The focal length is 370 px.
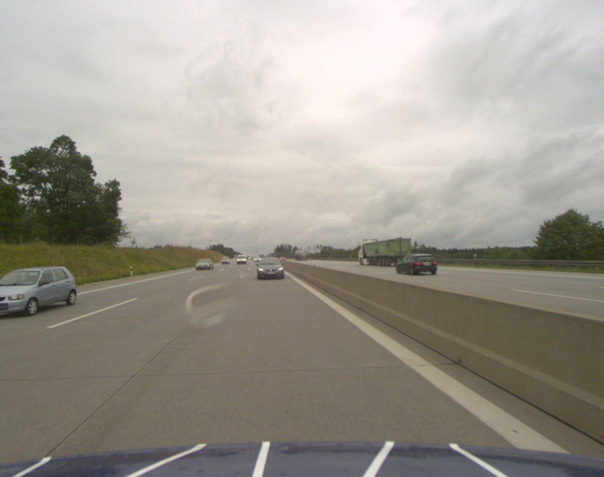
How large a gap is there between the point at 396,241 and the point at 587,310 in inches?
1236

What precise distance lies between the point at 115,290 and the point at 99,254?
79.5 feet

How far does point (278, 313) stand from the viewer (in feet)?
33.9

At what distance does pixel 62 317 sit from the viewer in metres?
10.3

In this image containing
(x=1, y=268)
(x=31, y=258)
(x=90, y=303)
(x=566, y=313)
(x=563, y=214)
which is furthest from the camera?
(x=563, y=214)

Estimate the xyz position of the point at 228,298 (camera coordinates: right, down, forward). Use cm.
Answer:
(-303, 242, 1423)

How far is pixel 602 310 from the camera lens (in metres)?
11.3

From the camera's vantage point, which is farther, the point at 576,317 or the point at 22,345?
the point at 576,317

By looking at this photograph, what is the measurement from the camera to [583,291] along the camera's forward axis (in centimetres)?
1578

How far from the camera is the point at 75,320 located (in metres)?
9.79

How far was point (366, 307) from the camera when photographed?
9.45 m

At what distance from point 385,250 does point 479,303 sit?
33738 millimetres

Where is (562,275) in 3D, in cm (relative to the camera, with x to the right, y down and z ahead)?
(1610, 240, 2463)

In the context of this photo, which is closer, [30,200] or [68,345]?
[68,345]

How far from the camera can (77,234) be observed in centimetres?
5437

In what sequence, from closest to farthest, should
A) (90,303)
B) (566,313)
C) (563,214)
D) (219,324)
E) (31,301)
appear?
(219,324)
(31,301)
(566,313)
(90,303)
(563,214)

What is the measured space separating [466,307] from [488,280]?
11199mm

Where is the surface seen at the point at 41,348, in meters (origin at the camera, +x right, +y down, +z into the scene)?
(-5.17, 2.17, 6.61)

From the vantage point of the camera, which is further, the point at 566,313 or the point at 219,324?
the point at 566,313

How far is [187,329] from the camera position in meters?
8.23

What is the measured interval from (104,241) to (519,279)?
182ft

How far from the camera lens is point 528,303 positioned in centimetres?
1276

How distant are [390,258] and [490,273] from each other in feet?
54.6
